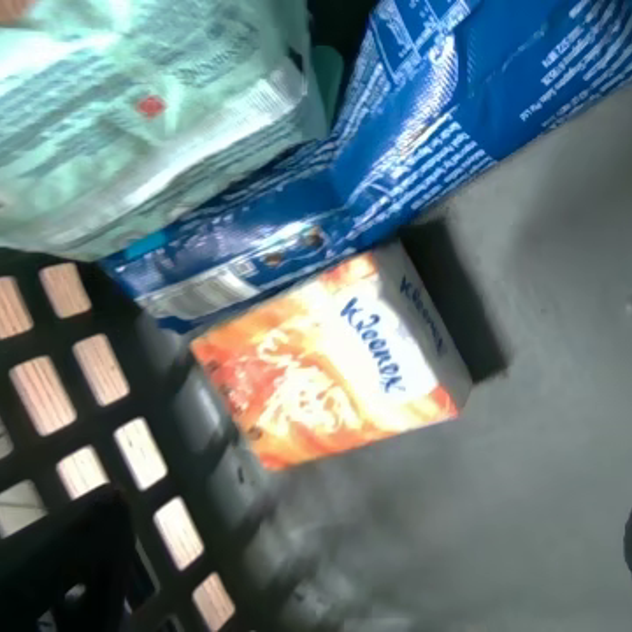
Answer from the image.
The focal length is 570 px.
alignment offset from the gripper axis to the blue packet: 0.023 m right; 0.066 m up
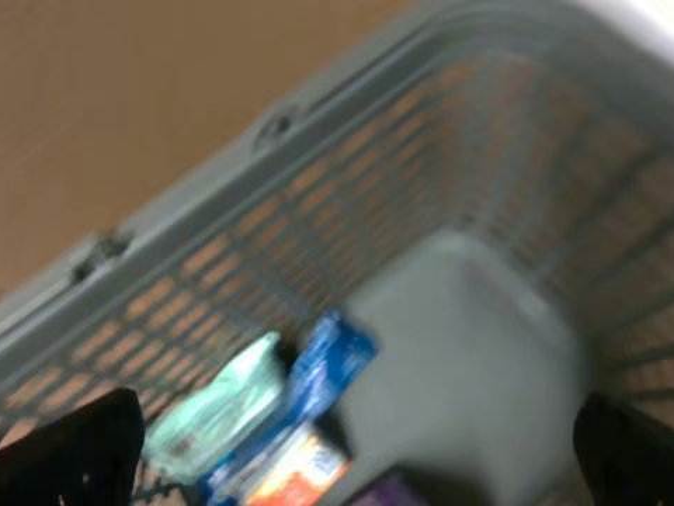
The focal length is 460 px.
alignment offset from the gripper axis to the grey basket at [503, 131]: 0.102 m right; 0.010 m up
